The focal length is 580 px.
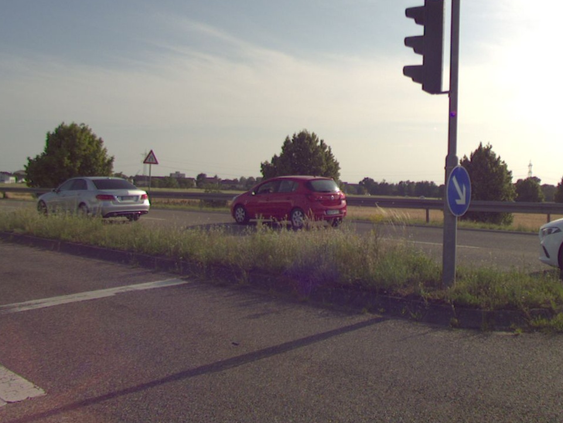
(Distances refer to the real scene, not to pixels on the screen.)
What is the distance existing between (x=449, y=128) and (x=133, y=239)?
7.00 m

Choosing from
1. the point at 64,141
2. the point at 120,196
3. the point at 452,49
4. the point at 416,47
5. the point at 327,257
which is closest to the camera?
the point at 452,49

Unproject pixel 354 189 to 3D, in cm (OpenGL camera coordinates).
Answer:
(212, 63, -1671)

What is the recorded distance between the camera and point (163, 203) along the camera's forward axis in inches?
722

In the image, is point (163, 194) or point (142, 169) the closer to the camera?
point (163, 194)

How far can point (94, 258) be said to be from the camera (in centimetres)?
1127

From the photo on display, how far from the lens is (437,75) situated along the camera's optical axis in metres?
6.90

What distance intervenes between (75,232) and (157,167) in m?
18.1

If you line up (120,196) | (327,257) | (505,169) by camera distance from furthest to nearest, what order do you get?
(505,169) → (120,196) → (327,257)

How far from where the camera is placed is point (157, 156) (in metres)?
31.5

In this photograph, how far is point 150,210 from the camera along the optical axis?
1795 centimetres

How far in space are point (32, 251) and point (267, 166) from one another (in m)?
25.2

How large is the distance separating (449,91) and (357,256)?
238 cm

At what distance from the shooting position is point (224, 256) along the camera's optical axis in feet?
30.1

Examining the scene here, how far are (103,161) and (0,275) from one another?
36.0 m

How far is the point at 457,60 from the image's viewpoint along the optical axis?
6.73 meters

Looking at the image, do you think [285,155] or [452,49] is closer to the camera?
[452,49]

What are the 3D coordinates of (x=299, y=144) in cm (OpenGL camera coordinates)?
(119, 407, -3667)

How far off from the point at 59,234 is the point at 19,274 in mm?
3940

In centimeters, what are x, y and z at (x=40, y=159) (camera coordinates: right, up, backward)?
(-1661, 360, -4296)

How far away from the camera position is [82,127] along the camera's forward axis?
4400 cm

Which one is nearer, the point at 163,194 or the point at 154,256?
the point at 154,256

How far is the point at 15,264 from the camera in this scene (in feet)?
35.0
